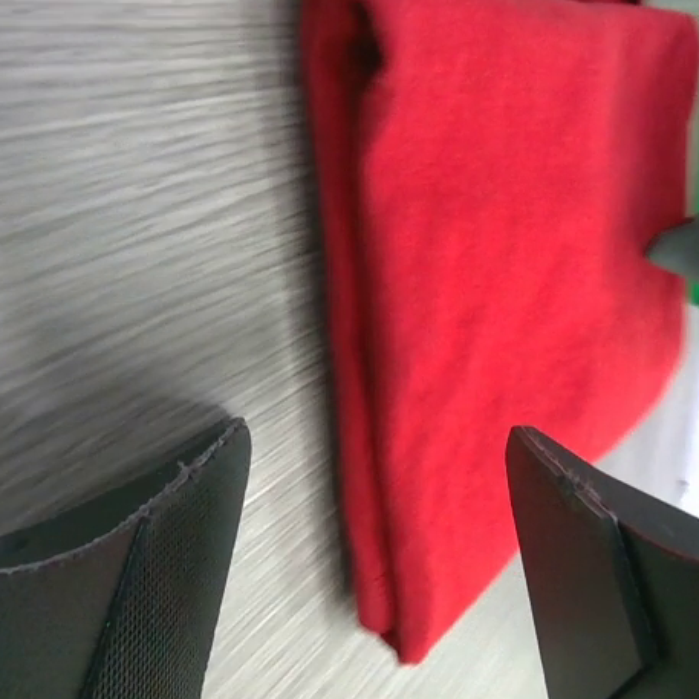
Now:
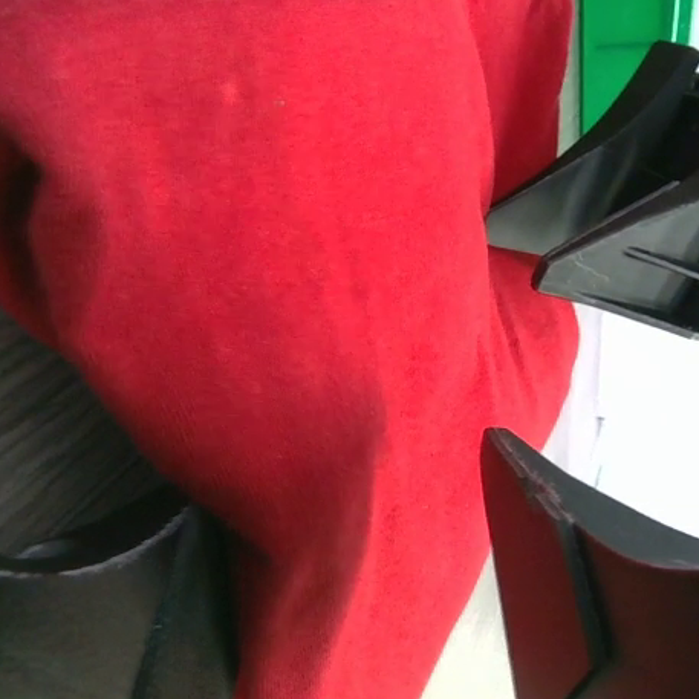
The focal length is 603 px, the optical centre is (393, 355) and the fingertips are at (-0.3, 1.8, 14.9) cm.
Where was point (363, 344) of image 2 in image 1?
[505, 261]
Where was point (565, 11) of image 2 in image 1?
[695, 63]
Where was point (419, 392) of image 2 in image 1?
[535, 318]
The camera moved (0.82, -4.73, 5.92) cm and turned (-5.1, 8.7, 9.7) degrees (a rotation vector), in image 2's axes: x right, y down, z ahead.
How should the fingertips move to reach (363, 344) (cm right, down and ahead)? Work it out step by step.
In image 1: (505, 261)
Lens distortion: small
With the camera's turn undone = (505, 261) rotated by (5.1, -8.7, -9.7) degrees = (392, 197)
Parallax in y = 197 − 344 = -147 px
Pixels from centre = 197 − 355 = -158 px
Depth = (focal length × move down − pixels from centre × move ahead) / parallax = (603 × (-4.73) − (-158) × 5.92) / (-147) = (-2852.19 − (-935.36)) / (-147) = -1916.83 / (-147) = 13.0 cm
Right of the camera = (x − centre x) × depth / focal length = (363 − 393) × 13.0 / 603 = -0.6 cm
Down from the camera = (y − centre y) × depth / focal length = (344 − 355) × 13.0 / 603 = -0.2 cm
Offset = (right, down, depth) − fingertips = (-0.6, -0.2, 13.0) − (-0.3, 1.8, 14.9) = (-0.3, -2.0, -1.9) cm
Is that point where the fingertips would close? no
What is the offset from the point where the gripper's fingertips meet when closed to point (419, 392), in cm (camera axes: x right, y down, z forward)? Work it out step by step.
In image 1: (535, 318)
Lens distortion: small
With the camera's turn undone = (535, 318) rotated by (5.1, -8.7, -9.7) degrees = (430, 250)
Parallax in y = 250 − 392 = -142 px
Pixels from centre = 250 − 355 = -105 px
Depth = (focal length × move down − pixels from centre × move ahead) / parallax = (603 × (-4.73) − (-105) × 5.92) / (-142) = (-2852.19 − (-621.6)) / (-142) = -2230.59 / (-142) = 15.7 cm
Right of the camera = (x − centre x) × depth / focal length = (419 − 393) × 15.7 / 603 = 0.7 cm
Down from the camera = (y − centre y) × depth / focal length = (392 − 355) × 15.7 / 603 = 1.0 cm
Offset = (right, down, depth) − fingertips = (0.7, 1.0, 15.7) − (-0.3, 1.8, 14.9) = (1.0, -0.8, 0.8) cm
Is that point where the fingertips would close? maybe
